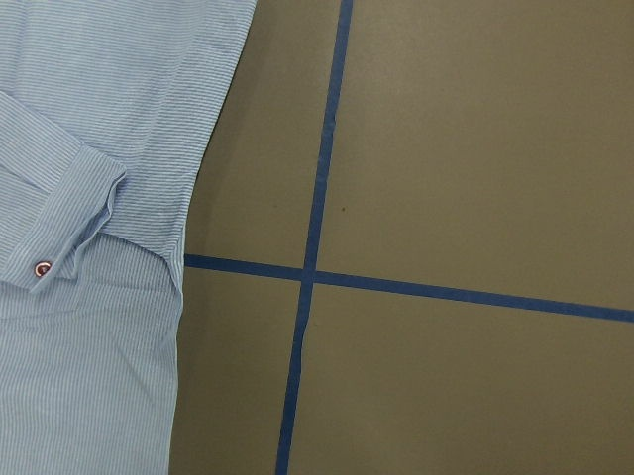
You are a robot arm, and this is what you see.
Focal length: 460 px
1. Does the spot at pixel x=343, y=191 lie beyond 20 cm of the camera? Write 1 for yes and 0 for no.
1
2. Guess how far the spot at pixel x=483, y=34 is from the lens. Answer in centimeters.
38.6 cm.
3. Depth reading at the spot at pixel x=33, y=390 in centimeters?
34.2 cm.
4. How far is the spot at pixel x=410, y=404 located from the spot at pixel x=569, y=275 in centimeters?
17.1 cm.
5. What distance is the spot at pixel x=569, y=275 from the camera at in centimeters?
38.3 cm.
